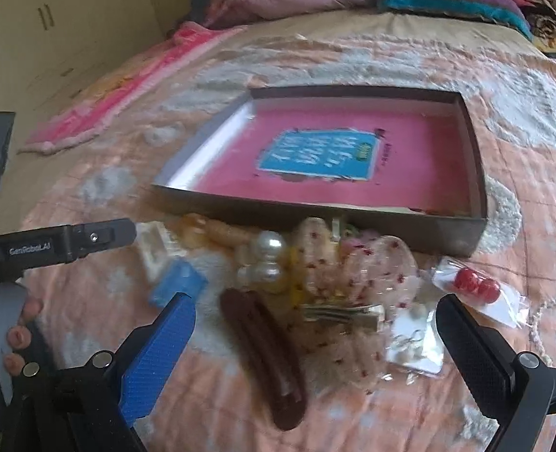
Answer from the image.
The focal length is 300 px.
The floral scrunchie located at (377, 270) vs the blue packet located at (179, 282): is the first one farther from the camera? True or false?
false
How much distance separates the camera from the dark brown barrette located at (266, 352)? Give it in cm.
18.1 centimeters or so.
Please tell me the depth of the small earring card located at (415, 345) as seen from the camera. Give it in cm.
Approximately 15.7 centimeters.
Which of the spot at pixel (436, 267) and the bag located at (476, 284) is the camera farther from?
The spot at pixel (436, 267) is the more distant one.
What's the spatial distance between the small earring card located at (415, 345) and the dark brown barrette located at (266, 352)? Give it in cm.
Looks like 9.5 centimeters.
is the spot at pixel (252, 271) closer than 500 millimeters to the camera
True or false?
true
